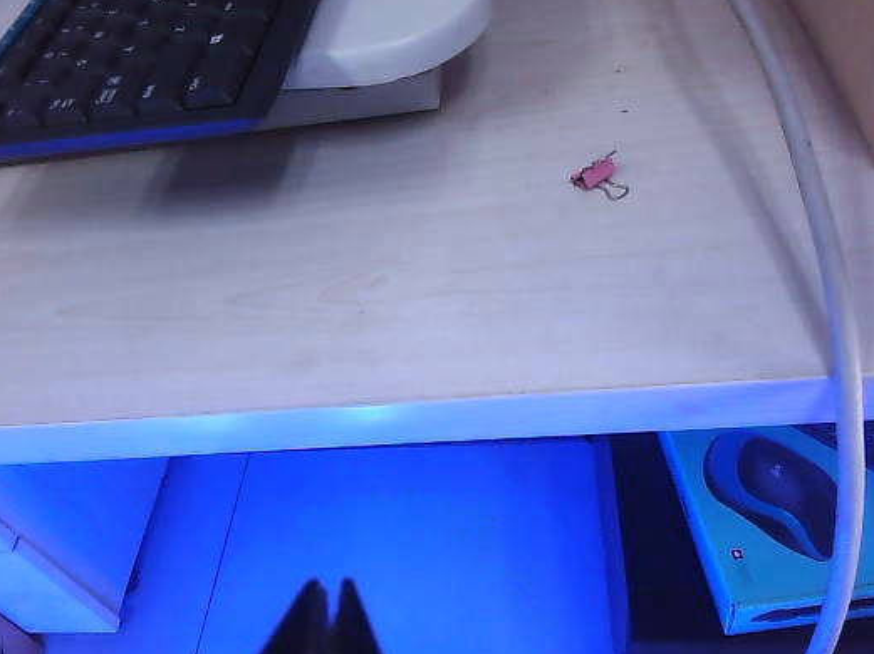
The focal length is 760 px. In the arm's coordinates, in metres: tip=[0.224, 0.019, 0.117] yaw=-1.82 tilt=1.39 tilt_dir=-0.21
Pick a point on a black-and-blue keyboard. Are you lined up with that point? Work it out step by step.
Black-and-blue keyboard: pixel (130, 32)
Spot straight below the gripper: below the image
Offset right in the image ≈ -0.115 m
Offset up in the image ≈ 0.256 m
Image right, in the arm's axes = (cos(yaw), sin(yaw)) = (cos(-1.82), sin(-1.82)) = (-0.247, -0.969)
Image up, in the arm's axes = (-sin(yaw), cos(yaw)) = (0.969, -0.247)
Move = offset right × image right + offset up × image up = -0.115 × (-0.247, -0.969) + 0.256 × (0.969, -0.247) = (0.276, 0.048) m
Target = tip + move = (0.224, 0.019) + (0.276, 0.048) = (0.500, 0.067) m
Length of the move = √(0.276² + 0.048²) = 0.280 m
Lined up (within 0.02 m)? 0.280 ≥ 0.02, so no
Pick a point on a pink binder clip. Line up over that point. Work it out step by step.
Pink binder clip: pixel (594, 173)
Spot straight below the gripper: below the image
Offset right in the image ≈ 0.063 m
Offset up in the image ≈ 0.223 m
Image right, in the arm's axes = (cos(yaw), sin(yaw)) = (cos(-1.82), sin(-1.82)) = (-0.247, -0.969)
Image up, in the arm's axes = (-sin(yaw), cos(yaw)) = (0.969, -0.247)
Move = offset right × image right + offset up × image up = 0.063 × (-0.247, -0.969) + 0.223 × (0.969, -0.247) = (0.201, -0.116) m
Target = tip + move = (0.224, 0.019) + (0.201, -0.116) = (0.425, -0.097) m
Length of the move = √(0.201² + (-0.116)²) = 0.232 m
Lined up to begin with (within 0.02 m)? 0.232 ≥ 0.02, so no
